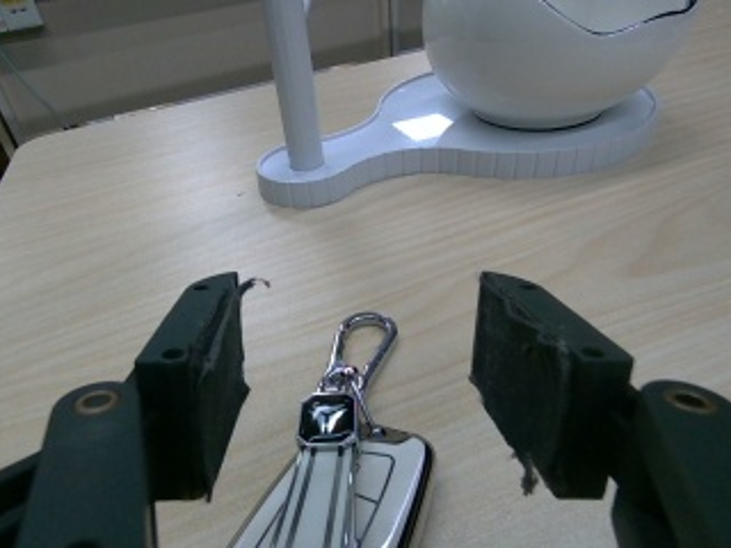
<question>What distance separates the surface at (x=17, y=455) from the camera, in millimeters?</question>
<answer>153 millimeters</answer>
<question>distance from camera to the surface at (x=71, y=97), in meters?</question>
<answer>1.337 meters</answer>
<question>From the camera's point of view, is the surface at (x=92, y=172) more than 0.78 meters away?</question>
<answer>No</answer>
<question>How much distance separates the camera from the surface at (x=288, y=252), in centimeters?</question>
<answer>23.6 centimeters</answer>
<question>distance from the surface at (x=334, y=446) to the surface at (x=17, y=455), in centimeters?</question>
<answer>11.2 centimeters</answer>
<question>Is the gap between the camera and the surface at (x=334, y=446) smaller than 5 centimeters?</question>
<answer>No</answer>
